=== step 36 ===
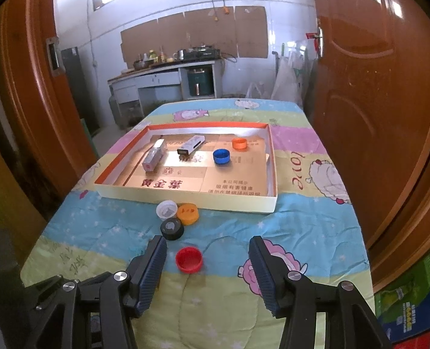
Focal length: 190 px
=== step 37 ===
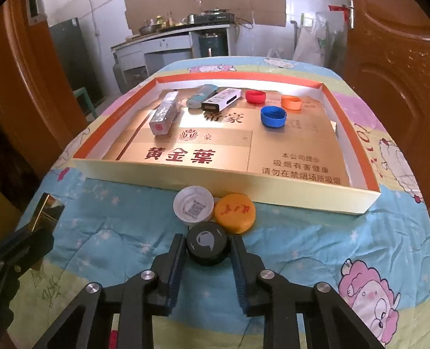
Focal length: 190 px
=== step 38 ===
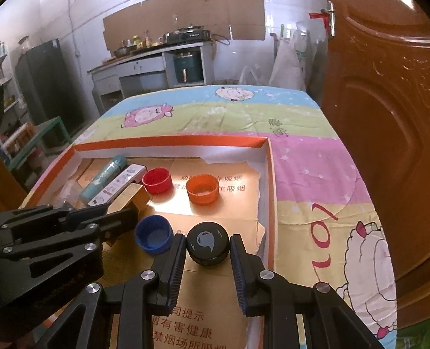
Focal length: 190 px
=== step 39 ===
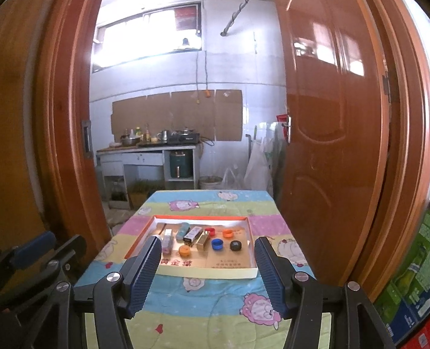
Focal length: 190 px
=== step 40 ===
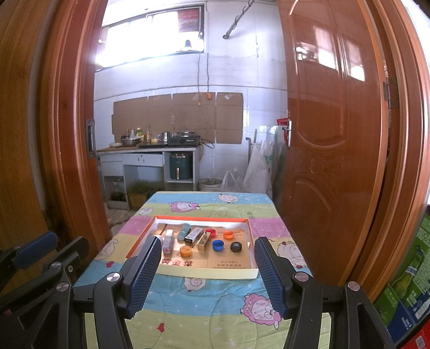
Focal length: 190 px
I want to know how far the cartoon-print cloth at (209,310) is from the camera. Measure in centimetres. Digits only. 27.1
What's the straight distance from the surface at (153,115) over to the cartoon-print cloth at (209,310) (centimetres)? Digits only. 241.2
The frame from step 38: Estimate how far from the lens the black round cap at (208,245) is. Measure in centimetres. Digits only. 11.4
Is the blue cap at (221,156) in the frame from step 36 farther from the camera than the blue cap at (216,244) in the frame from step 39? No.
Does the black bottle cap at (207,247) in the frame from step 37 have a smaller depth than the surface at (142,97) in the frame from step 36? Yes.
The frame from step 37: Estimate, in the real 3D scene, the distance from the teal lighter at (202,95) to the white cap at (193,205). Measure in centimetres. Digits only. 18.2
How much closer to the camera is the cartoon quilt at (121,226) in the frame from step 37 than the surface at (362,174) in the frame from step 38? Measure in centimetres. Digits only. 33.8
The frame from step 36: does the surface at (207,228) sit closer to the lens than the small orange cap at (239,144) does Yes.
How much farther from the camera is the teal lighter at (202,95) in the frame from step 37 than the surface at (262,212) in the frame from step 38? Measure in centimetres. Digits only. 10.5
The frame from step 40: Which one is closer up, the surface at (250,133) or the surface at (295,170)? surface at (295,170)
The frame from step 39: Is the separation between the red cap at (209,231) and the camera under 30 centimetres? No.
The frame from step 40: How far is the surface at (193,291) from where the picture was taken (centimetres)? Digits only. 31.6
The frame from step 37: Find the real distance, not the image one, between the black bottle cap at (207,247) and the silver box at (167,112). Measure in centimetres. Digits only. 16.6
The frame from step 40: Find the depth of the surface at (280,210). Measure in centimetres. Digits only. 131.6
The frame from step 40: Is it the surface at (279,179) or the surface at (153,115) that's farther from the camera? surface at (153,115)
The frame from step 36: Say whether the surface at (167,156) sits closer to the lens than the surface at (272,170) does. No.
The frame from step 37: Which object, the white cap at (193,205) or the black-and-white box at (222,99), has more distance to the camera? black-and-white box
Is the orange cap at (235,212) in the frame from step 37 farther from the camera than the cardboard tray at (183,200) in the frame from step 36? No.
